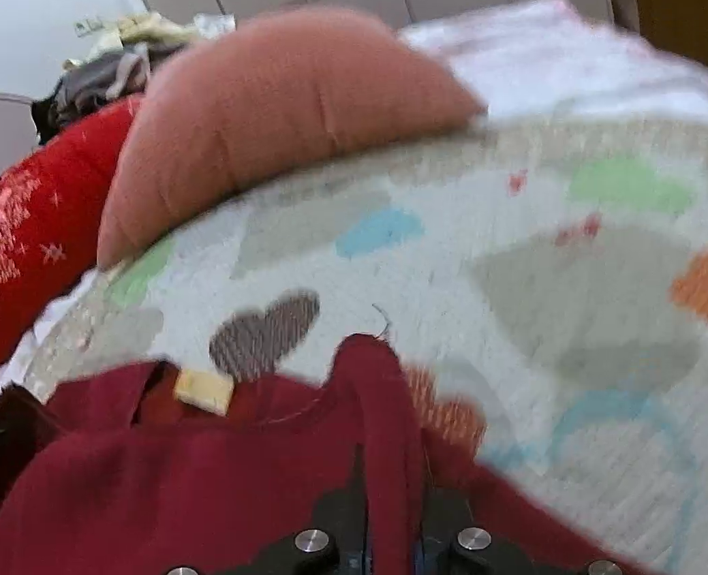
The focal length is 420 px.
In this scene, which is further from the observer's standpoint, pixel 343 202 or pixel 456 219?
pixel 343 202

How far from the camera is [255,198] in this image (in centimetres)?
38.5

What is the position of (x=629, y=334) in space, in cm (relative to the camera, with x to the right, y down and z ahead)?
(12.2, 1.7, 15.7)

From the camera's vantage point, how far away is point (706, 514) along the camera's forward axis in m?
0.09

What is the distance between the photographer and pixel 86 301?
0.41 metres

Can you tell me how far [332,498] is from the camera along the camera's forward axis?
87mm

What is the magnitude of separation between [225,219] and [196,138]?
8.4 centimetres

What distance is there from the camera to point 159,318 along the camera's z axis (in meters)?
0.32

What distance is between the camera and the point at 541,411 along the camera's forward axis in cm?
15.0

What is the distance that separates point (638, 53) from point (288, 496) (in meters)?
0.72

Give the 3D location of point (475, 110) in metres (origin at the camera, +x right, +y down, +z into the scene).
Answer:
(0.105, -0.161, 0.343)

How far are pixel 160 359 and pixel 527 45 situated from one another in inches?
28.41

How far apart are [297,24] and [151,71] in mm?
556

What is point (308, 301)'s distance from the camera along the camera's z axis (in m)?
0.26

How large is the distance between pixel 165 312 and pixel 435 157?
0.26 metres

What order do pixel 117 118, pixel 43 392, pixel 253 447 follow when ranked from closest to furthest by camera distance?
pixel 253 447
pixel 43 392
pixel 117 118

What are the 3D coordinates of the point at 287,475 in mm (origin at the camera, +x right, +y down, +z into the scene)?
(-25, 67, 140)

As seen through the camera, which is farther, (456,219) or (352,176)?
(352,176)

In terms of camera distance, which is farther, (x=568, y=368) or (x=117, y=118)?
(x=117, y=118)

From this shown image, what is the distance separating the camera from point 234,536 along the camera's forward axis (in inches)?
4.88

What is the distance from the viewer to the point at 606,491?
11.6 centimetres

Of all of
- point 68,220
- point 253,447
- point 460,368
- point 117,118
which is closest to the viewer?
point 253,447

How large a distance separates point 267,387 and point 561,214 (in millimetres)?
198
